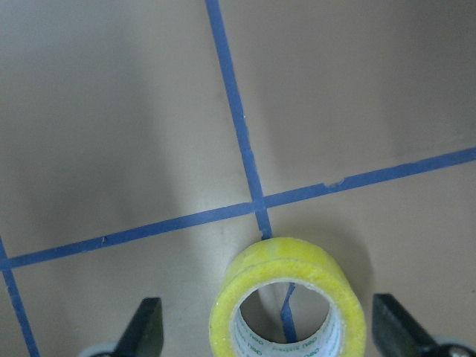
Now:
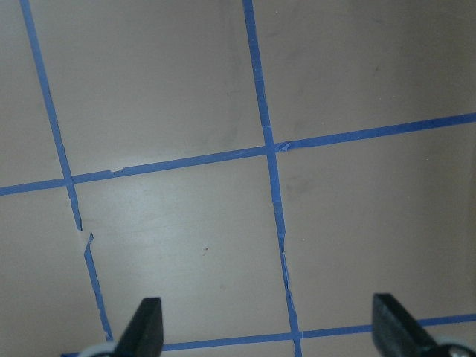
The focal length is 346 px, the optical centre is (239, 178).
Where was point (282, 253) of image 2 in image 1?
out of view
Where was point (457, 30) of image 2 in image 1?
out of view
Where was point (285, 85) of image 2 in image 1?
out of view
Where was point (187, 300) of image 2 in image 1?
out of view
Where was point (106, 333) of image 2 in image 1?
out of view
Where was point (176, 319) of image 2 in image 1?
out of view
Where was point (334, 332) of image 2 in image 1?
out of view
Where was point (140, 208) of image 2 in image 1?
hidden
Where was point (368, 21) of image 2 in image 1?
out of view
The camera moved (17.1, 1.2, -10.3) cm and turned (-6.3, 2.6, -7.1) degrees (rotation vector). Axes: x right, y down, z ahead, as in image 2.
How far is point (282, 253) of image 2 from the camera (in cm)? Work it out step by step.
Same point in image 1: out of view, so can't triangulate
Depth by eye ≈ 42.0 cm
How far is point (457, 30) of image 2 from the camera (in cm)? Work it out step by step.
Same point in image 1: out of view, so can't triangulate
Depth by eye ≈ 35.4 cm
